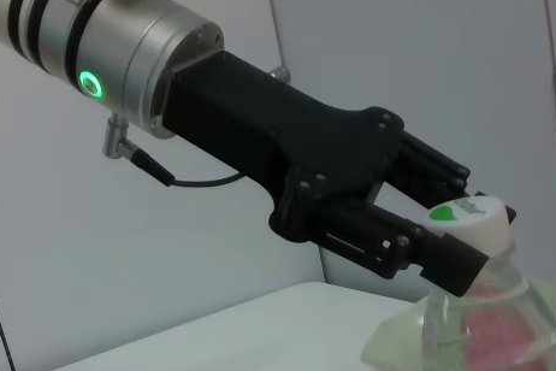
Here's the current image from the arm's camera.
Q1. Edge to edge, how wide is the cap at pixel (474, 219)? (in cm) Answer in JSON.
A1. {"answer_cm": 3.1}

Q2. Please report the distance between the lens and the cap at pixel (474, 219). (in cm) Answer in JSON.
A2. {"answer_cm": 29.7}

